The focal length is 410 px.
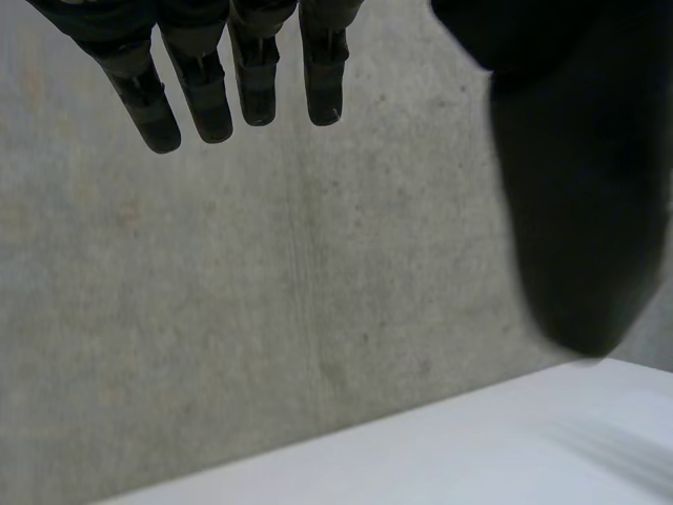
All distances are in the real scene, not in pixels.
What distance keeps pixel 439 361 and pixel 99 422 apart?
1.867ft

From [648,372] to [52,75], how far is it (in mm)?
1119

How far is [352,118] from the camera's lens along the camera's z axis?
2.358ft

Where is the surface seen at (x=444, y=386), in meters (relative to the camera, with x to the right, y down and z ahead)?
(0.204, 0.250, 0.788)

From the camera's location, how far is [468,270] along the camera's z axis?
31.74 inches

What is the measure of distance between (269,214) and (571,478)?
55.1 centimetres

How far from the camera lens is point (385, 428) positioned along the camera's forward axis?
0.697 metres

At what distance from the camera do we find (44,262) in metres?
0.558

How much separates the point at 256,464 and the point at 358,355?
0.237 meters

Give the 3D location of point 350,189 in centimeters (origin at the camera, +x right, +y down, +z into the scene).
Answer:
(2.3, -11.5, 71.8)

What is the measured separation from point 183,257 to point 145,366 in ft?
0.555

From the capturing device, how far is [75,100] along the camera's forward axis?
1.868 feet

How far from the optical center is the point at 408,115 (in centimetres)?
75.8

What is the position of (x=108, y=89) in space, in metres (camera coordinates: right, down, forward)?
(-0.325, -0.237, 0.583)

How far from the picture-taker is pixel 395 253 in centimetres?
75.0

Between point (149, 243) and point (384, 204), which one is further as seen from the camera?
point (384, 204)

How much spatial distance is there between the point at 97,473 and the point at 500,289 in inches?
29.76

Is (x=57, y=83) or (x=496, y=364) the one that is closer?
(x=57, y=83)

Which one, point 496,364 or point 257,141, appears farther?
point 496,364

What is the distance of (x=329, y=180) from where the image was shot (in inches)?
27.73

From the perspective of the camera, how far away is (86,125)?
22.62 inches
